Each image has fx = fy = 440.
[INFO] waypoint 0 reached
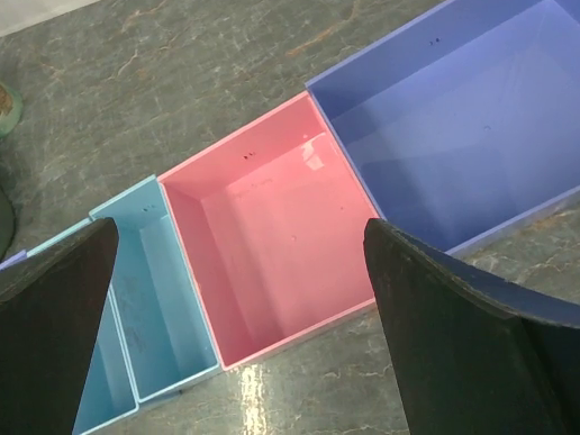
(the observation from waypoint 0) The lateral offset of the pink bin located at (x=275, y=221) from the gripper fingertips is 3.1 centimetres right.
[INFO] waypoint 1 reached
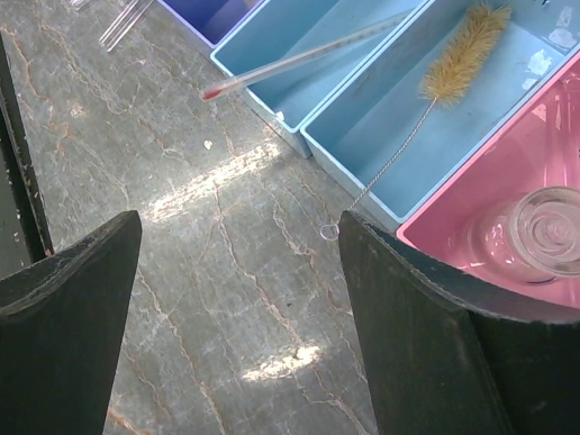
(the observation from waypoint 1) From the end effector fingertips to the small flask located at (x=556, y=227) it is 13.8 centimetres.
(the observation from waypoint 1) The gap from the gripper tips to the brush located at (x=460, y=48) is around 19.9 centimetres.
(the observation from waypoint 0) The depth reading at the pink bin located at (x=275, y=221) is 40.7 centimetres.
